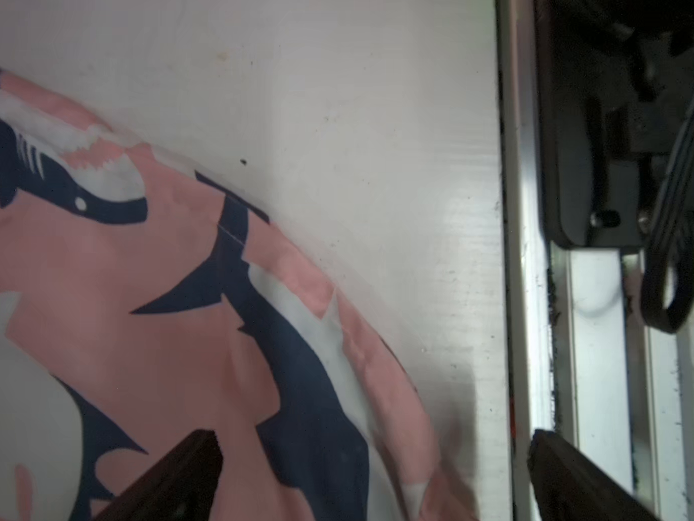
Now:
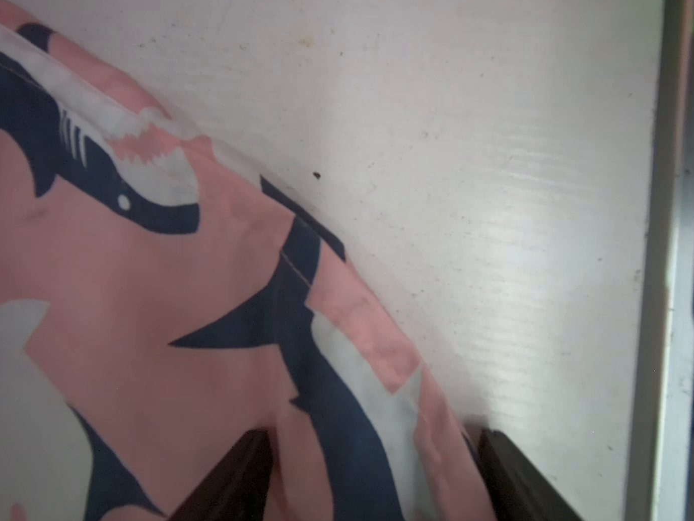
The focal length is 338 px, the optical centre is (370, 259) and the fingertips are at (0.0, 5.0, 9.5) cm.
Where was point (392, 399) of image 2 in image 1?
[321, 323]
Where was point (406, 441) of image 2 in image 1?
[337, 352]
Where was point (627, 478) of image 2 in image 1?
[508, 357]
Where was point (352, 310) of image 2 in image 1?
[279, 258]
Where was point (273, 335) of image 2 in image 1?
[219, 288]
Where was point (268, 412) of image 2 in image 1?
[224, 352]
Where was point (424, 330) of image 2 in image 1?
[343, 271]
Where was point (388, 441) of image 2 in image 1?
[322, 352]
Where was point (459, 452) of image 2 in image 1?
[377, 347]
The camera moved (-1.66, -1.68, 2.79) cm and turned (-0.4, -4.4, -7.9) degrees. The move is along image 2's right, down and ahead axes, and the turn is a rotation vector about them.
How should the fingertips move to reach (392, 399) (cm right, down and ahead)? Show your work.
Same point in image 1: (321, 323)
Lens distortion: small
With the camera's turn undone = (321, 323) rotated by (0.4, 4.4, 7.9) degrees = (339, 315)
Disparity in y = 315 - 399 = -84 px
Pixels from centre = 315 - 259 = 56 px
Depth = (focal length * move down - pixels from centre * move ahead) / disparity = (338 * (-1.68) - 56 * 2.79) / (-84) = (-567.84 - 156.24) / (-84) = -724.08 / (-84) = 8.6 cm
Right of the camera ~ 0.6 cm
Down from the camera ~ 3.3 cm
Offset = (right, down, depth) - fingertips = (0.6, 3.3, 8.6) - (0.0, 5.0, 9.5) = (0.6, -1.7, -0.9) cm
Is that point where the fingertips would close? no
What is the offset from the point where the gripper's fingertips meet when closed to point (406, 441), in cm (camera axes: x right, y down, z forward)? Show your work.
Same point in image 1: (337, 352)
Lens distortion: small
With the camera's turn undone = (337, 352) rotated by (0.4, 4.4, 7.9) degrees = (351, 345)
Disparity in y = 345 - 441 = -96 px
Pixels from centre = 345 - 259 = 86 px
Depth = (focal length * move down - pixels from centre * move ahead) / disparity = (338 * (-1.68) - 86 * 2.79) / (-96) = (-567.84 - 239.94) / (-96) = -807.78 / (-96) = 8.4 cm
Right of the camera ~ 0.9 cm
Down from the camera ~ 4.2 cm
Offset = (right, down, depth) - fingertips = (0.9, 4.2, 8.4) - (0.0, 5.0, 9.5) = (0.9, -0.8, -1.1) cm
Is that point where the fingertips would close? maybe
